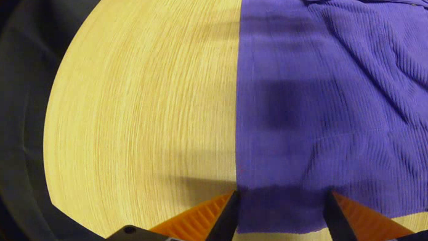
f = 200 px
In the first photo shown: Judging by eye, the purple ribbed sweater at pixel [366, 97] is 5 inches from the camera.
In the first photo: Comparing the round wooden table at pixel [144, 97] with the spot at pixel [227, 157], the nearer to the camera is the spot at pixel [227, 157].
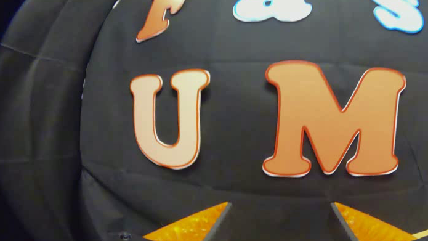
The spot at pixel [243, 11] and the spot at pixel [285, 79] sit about 12 inches from each other.
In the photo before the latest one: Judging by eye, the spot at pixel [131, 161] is 8 inches from the camera.
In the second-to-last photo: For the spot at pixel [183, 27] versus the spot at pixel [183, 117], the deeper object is the spot at pixel [183, 27].
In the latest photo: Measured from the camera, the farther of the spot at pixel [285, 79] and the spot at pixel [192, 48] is the spot at pixel [192, 48].
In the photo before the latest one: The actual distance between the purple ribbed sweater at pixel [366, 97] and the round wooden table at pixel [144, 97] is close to 9 inches.
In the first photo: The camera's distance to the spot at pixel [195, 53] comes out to 8 inches.
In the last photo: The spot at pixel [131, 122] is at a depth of 28 inches.
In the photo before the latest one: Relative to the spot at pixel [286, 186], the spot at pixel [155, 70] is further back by 3 inches.
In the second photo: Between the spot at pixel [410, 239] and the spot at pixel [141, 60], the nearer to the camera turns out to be the spot at pixel [410, 239].
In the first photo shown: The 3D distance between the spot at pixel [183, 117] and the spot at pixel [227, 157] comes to 2 inches.
